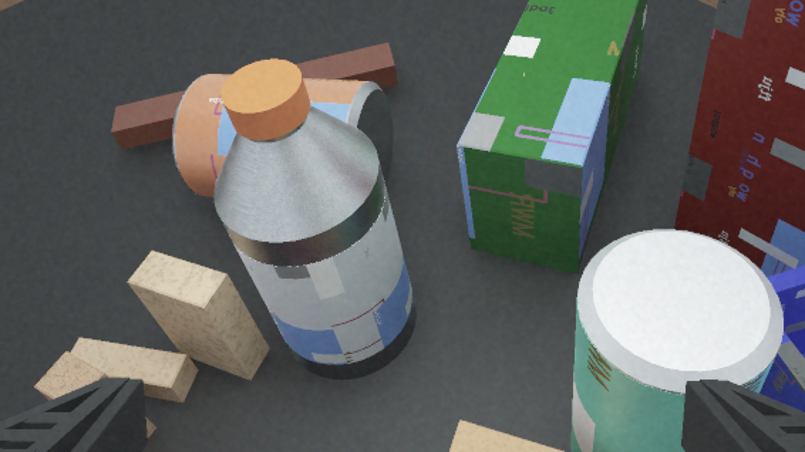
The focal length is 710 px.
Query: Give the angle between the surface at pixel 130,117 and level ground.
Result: 0°
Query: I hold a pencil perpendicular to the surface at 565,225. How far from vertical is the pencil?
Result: 90°
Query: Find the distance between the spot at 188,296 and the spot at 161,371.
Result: 5.9 centimeters
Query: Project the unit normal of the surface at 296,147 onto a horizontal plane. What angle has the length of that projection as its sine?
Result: 55°
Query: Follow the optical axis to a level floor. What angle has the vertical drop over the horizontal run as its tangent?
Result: 50°
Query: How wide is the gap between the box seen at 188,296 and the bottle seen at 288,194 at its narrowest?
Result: 0.9 centimeters
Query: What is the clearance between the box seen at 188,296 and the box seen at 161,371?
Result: 0.4 centimeters
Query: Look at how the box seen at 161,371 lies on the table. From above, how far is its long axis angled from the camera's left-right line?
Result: 14°
